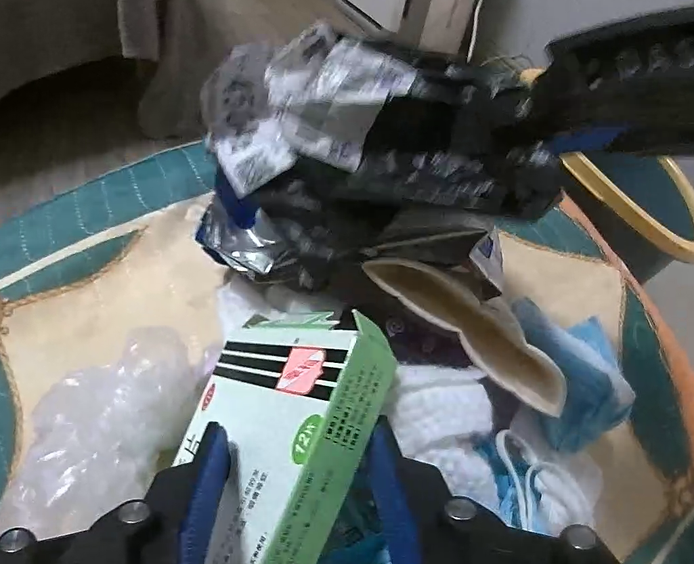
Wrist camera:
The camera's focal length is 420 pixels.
Question: How far back from the lens is the surface at <110, 55> in cm?
Answer: It's 49.1 centimeters away.

Question: What depth does the camera see the surface at <275, 219> at in cm?
Answer: About 15.5 centimeters from the camera.

Question: How much is the distance from the surface at <351, 28> to the surface at <110, 55> in cm?
Answer: They're about 73.3 centimeters apart.

Question: I'm trying to tell which is farther from the camera, the surface at <131, 295> or the surface at <549, 162>.
Answer: The surface at <131, 295> is further away.

